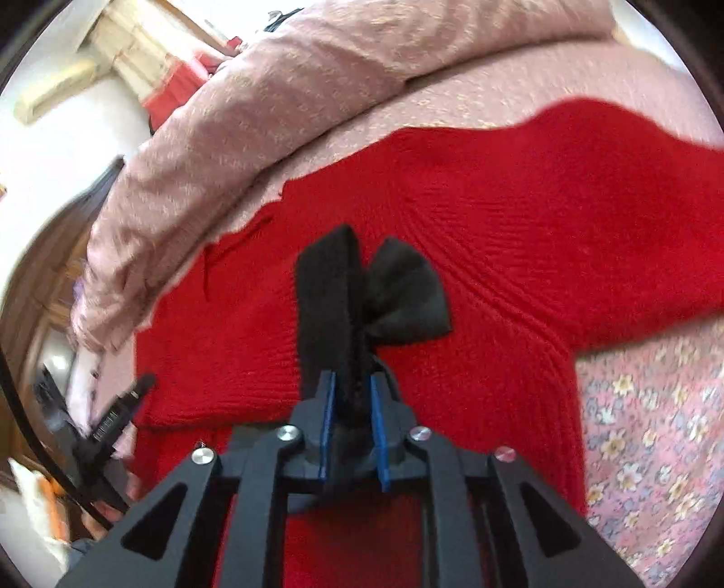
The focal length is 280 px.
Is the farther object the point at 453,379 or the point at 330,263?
the point at 330,263

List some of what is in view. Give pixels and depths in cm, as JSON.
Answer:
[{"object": "black bow", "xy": [330, 294], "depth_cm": 13.5}]

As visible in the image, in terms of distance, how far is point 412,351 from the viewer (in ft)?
0.379

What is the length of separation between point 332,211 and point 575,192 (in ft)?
0.519

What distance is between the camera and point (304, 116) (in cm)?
24.5

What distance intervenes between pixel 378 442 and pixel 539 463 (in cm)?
6.0

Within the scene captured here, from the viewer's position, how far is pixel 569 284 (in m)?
0.084

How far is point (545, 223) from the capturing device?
9.9cm

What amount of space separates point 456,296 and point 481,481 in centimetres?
7.5

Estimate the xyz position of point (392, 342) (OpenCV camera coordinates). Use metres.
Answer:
(0.019, 0.014, 0.122)

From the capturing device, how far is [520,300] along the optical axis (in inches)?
3.73

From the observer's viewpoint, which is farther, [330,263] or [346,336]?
[330,263]

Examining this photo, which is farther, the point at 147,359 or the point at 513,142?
the point at 147,359

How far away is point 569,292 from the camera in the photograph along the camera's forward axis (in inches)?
3.27

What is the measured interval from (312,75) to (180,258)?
0.311 meters

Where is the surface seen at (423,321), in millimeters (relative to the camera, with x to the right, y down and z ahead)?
(31, 5, 114)

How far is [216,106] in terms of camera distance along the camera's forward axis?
0.706ft

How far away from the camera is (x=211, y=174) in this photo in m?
0.268
